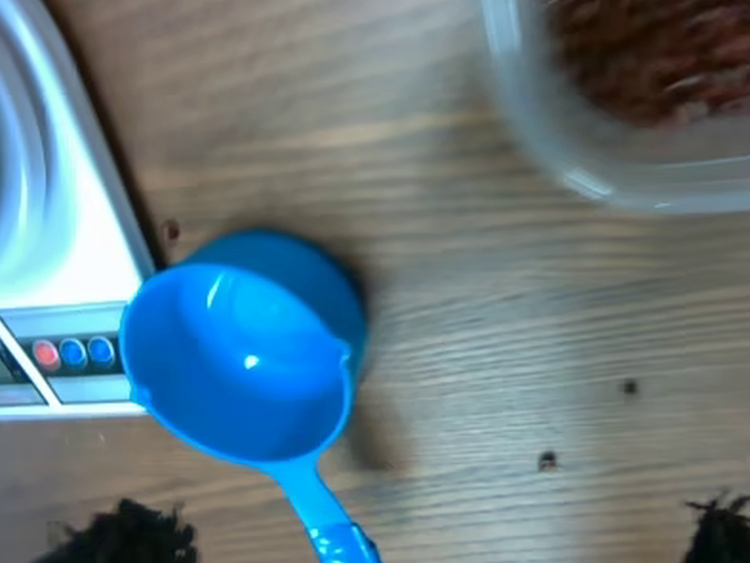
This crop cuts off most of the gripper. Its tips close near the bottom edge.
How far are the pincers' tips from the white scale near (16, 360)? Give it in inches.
10.3 inches
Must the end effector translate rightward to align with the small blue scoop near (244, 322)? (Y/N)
N
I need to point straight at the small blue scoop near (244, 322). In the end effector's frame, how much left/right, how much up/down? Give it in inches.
3.3 inches to the left, 1.7 inches down
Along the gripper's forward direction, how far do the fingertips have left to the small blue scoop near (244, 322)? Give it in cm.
16.7 centimetres
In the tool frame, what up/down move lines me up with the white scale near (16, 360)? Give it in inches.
2.5 inches down
